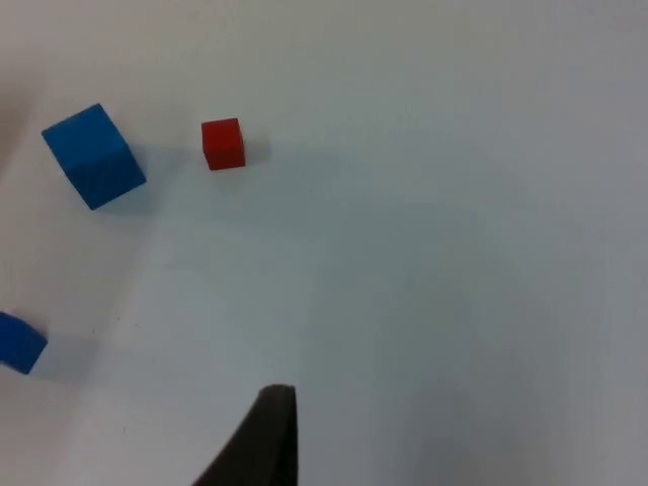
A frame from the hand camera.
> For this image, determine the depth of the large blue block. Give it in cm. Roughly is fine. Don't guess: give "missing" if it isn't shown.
about 46 cm
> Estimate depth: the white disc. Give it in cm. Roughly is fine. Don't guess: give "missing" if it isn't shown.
missing
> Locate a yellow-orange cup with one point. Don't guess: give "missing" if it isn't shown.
missing
